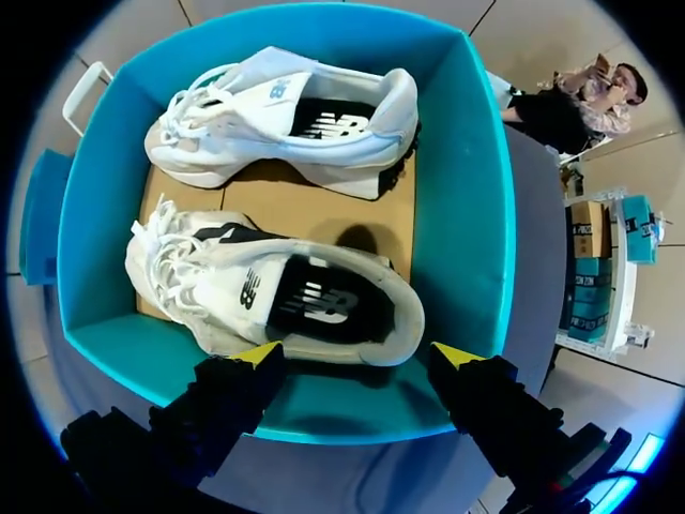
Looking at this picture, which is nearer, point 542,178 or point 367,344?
point 367,344

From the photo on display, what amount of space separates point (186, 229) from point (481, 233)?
0.221m

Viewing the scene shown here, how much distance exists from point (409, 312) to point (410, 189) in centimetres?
16.1

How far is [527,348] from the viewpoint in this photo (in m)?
0.262

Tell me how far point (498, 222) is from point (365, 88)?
0.470ft

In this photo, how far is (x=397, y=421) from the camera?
10.1 centimetres

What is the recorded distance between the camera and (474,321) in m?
0.119

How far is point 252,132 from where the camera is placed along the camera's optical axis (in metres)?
0.109

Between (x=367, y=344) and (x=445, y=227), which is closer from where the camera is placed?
(x=367, y=344)

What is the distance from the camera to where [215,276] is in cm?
11.9

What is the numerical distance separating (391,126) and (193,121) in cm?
14.6

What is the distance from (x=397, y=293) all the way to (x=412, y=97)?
0.119 m

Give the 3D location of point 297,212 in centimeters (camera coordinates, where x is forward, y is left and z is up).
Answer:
(21.5, 6.0, 5.1)

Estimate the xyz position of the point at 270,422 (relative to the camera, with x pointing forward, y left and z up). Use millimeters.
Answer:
(89, 45, -83)

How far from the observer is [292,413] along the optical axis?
101 millimetres

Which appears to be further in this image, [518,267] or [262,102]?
[518,267]

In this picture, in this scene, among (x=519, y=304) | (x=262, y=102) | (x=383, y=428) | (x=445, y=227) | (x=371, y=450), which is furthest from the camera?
(x=519, y=304)

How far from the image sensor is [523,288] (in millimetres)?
258

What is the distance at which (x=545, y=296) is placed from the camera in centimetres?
26.5

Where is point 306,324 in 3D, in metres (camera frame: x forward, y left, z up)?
(0.169, 0.040, -0.048)

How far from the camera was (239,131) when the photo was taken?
4.20 inches

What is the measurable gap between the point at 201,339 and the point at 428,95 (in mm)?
285

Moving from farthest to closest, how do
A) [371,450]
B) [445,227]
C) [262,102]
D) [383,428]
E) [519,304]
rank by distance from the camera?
[519,304]
[371,450]
[445,227]
[262,102]
[383,428]
